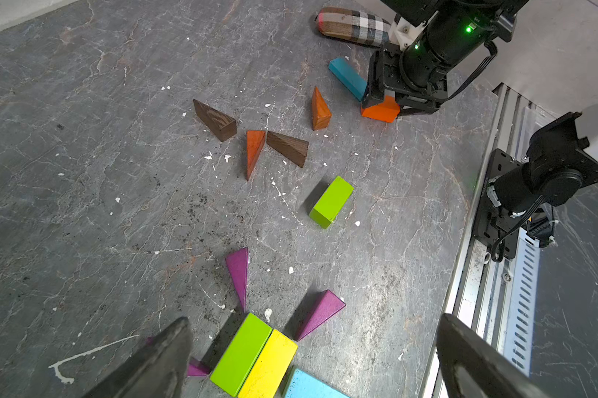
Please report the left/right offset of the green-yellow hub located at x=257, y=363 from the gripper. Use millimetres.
From here, 54mm left.
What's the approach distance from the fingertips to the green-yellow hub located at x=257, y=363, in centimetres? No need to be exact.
Estimated 8cm.
